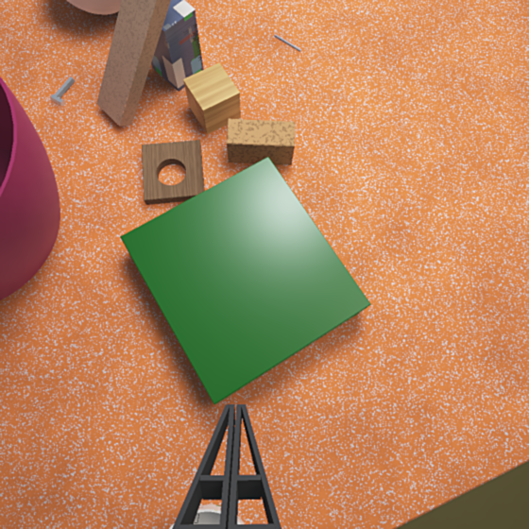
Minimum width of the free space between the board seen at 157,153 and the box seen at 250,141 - 1 inch
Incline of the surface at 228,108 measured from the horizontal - 90 deg
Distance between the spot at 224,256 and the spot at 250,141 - 5 inches
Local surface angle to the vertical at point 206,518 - 90 deg
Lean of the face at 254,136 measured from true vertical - 90 deg
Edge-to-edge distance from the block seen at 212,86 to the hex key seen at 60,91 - 5 inches
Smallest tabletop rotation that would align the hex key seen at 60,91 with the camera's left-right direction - 59 deg
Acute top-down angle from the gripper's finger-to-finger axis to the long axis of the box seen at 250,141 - 2 deg
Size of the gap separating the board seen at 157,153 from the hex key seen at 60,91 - 4 inches
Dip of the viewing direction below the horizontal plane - 73 deg
